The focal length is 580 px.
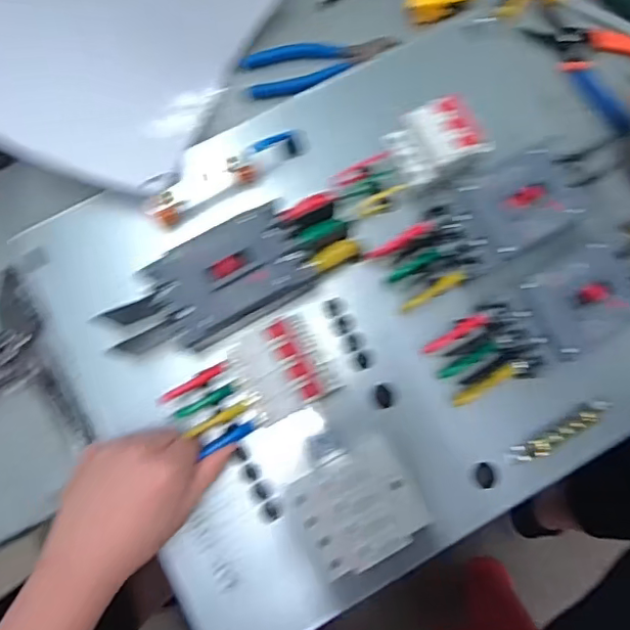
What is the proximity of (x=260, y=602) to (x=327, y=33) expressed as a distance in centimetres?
55.8

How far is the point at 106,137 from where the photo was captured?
0.55 m

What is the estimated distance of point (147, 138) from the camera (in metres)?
0.56

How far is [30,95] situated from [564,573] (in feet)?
3.15

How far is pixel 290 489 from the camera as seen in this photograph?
498mm

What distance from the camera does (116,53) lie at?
0.53m

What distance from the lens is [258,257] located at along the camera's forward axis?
467mm

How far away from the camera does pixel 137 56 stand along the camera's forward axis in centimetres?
53.9

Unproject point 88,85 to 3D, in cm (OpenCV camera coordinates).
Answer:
(-21.0, -21.3, 53.0)

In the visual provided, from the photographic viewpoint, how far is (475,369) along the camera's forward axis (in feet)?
1.66

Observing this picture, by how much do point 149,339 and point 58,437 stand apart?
0.13 m

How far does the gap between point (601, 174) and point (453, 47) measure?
0.632 ft

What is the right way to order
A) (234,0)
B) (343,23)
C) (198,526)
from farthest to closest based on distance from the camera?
(343,23) > (234,0) > (198,526)

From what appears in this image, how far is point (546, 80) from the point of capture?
0.58m

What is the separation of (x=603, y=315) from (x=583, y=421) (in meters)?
0.10

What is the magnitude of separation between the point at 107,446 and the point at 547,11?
0.60 m

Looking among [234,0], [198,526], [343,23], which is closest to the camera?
[198,526]

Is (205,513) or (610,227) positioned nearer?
(205,513)

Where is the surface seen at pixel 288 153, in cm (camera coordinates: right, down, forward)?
(-2.5, -15.5, 55.2)

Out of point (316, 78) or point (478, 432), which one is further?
point (316, 78)

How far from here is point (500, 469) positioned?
0.51 metres

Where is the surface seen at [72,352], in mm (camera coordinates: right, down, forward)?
(-220, 33, 527)

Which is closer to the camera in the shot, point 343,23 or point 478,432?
point 478,432
